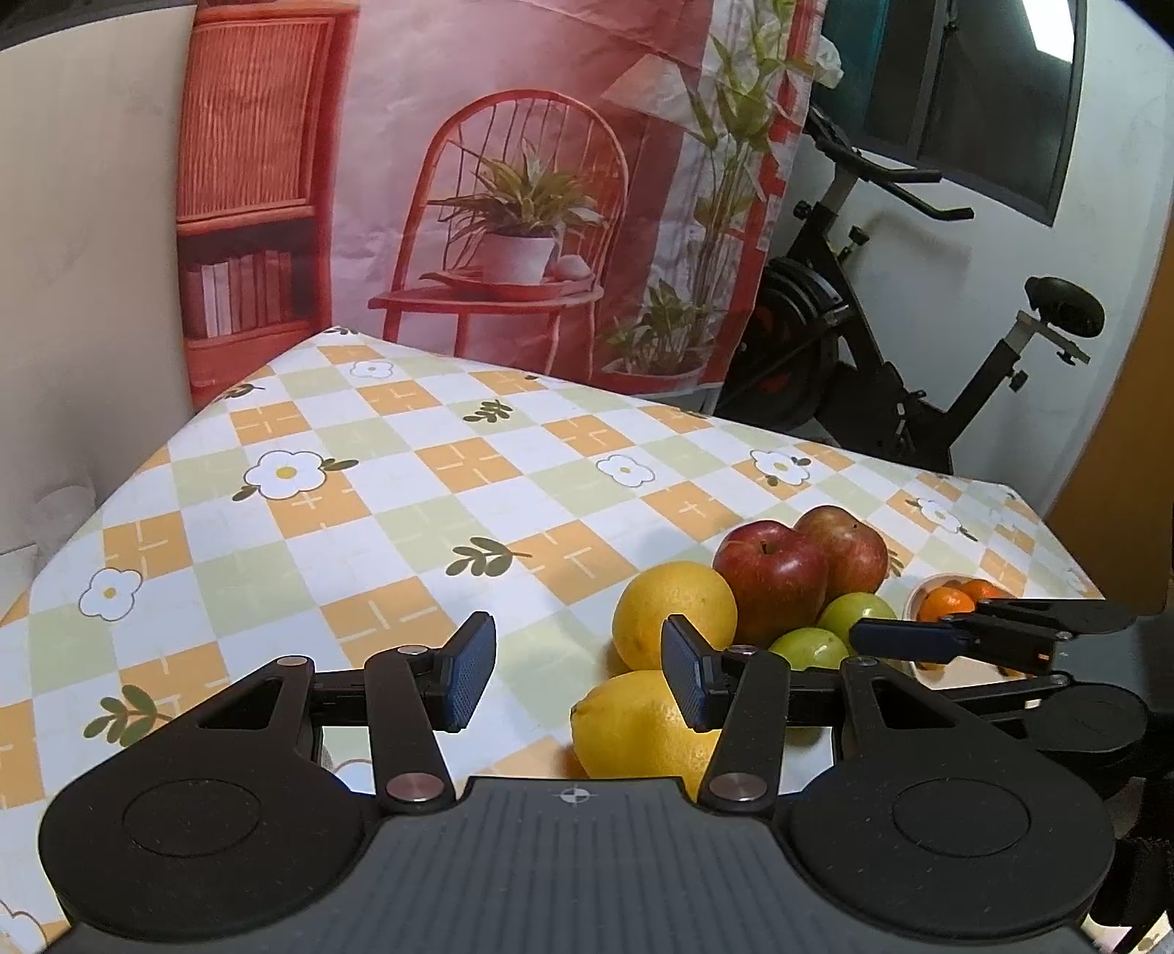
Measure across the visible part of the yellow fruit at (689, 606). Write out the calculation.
Real span: about 5.8 cm
Endpoints: (612, 630), (733, 594)
Span in pixels = sqrt((733 - 612)^2 + (630 - 594)^2) = 126 px
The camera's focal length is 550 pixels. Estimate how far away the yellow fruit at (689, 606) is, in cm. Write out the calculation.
Distance = focal length * real span / span in pixels = 550 * 5.8 / 126 = 25.3 cm
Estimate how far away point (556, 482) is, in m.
0.376
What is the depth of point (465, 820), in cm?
5.5
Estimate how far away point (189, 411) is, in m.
0.748
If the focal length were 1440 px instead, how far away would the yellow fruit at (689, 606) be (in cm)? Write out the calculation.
Distance = focal length * real span / span in pixels = 1440 * 5.8 / 126 = 66.3 cm
